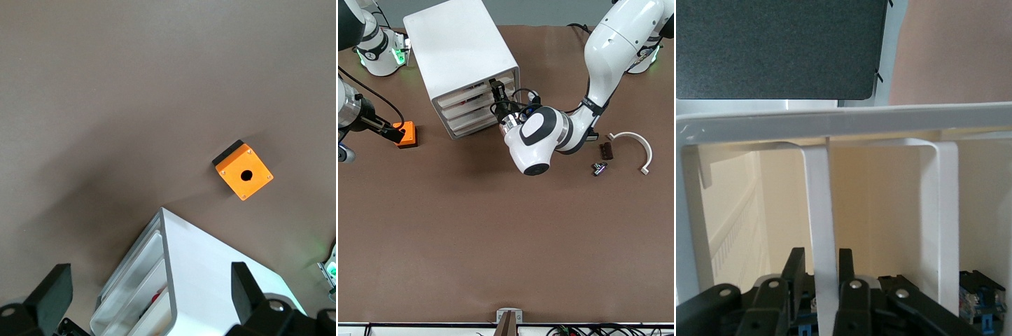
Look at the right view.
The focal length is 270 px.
In terms of distance to the camera, which is greater: the surface at (864, 316) or the drawer at (856, 118)?
The drawer at (856, 118)
In terms of distance to the camera, which is greater: the surface at (1005, 248) or the surface at (942, 300)?
The surface at (1005, 248)
In terms of distance to the camera, which is greater: the surface at (922, 277) or the surface at (723, 308)?
The surface at (922, 277)
In terms of distance to the camera, which is greater: the surface at (676, 166) or the surface at (921, 190)?
The surface at (921, 190)
